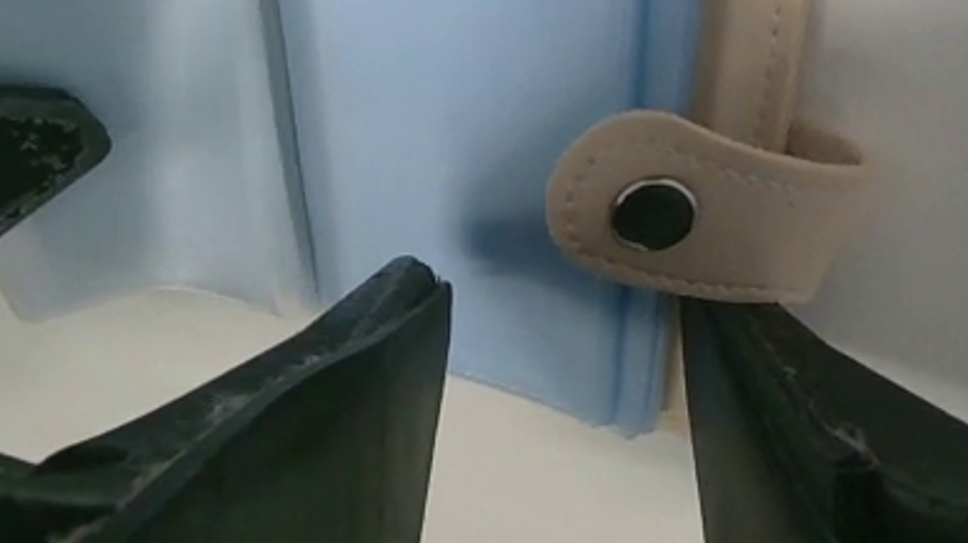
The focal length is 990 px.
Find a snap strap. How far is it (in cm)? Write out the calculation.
Location: (661, 211)
Opposite edges: (548, 194), (852, 219)
Span in the image = √((852 − 548)² + (219 − 194)²) = 305 px
True span ≈ 3.8 cm
Distance = focal length × true span / span in the image = 990 × 3.8 / 305 = 12.3 cm
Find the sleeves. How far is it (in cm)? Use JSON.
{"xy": [448, 66], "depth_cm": 14.4}
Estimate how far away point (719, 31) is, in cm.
13.0
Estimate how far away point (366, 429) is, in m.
0.090
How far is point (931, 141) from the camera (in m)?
0.127
